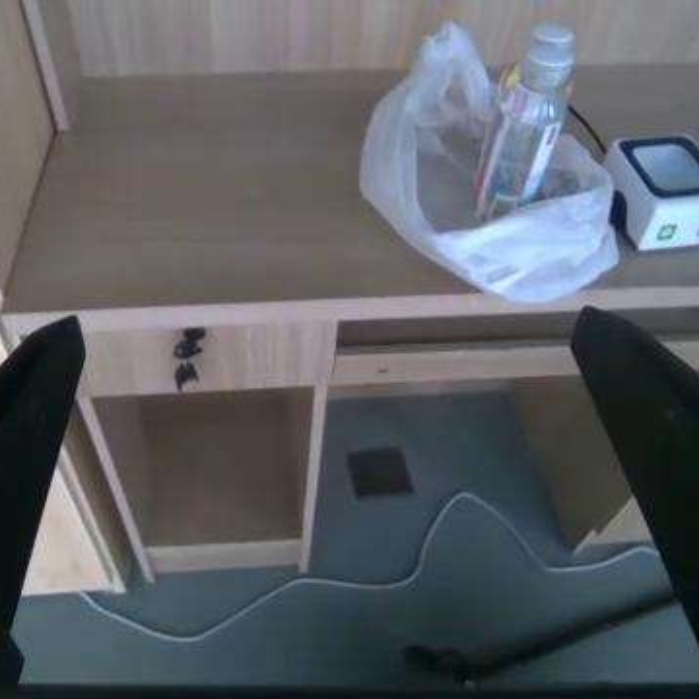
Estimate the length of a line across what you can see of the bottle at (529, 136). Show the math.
True size ≈ 5.6 cm
Opposite edges: (492, 125), (553, 144)
Size in the image = sqrt((553 - 492)^2 + (144 - 125)^2) = 64 px
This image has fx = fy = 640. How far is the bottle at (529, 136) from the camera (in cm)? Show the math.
Depth = focal length * true size / size in the image = 640 * 5.6 / 64 = 56.0 cm
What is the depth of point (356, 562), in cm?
111.3
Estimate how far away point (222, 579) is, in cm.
109.1
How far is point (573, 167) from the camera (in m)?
0.67
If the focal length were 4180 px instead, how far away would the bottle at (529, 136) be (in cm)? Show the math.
Depth = focal length * true size / size in the image = 4180 * 5.6 / 64 = 365.8 cm
